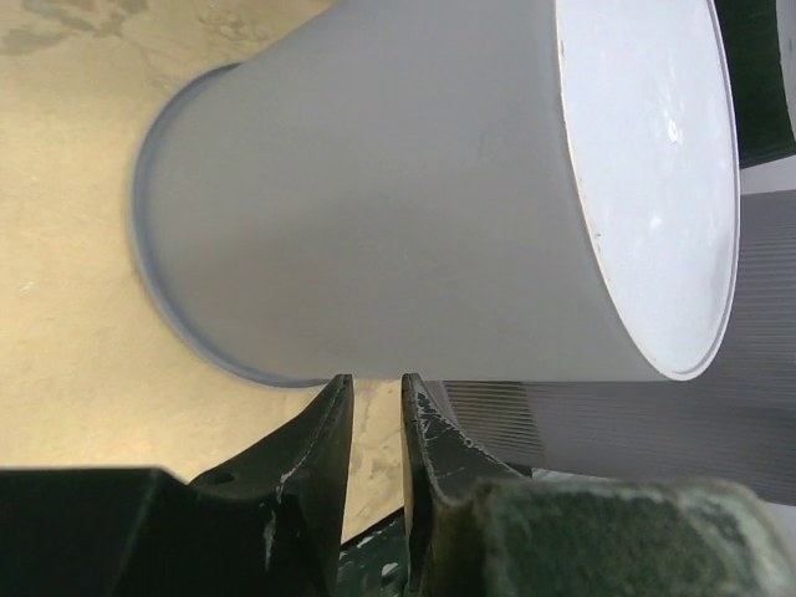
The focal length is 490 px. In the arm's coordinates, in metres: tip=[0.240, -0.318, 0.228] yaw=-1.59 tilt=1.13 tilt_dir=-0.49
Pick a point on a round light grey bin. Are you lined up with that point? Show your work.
Round light grey bin: pixel (443, 189)
Going straight down, the gripper lands at: (152, 367)
Gap right in the picture ≈ 0.006 m
Gap up in the picture ≈ 0.057 m
Picture right, in the arm's axes = (cos(yaw), sin(yaw)) = (cos(-1.59), sin(-1.59)) = (-0.019, -1.000)
Picture up, in the arm's axes = (-sin(yaw), cos(yaw)) = (1.000, -0.019)
Move = gap right · picture right + gap up · picture up = 0.006 · (-0.019, -1.000) + 0.057 · (1.000, -0.019) = (0.057, -0.007) m
Goal = tip + move = (0.240, -0.318) + (0.057, -0.007) = (0.297, -0.325) m
Distance to move = √(0.057² + (-0.007)²) = 0.057 m
Lined up (within 0.02 m)? 0.057 ≥ 0.02, so no
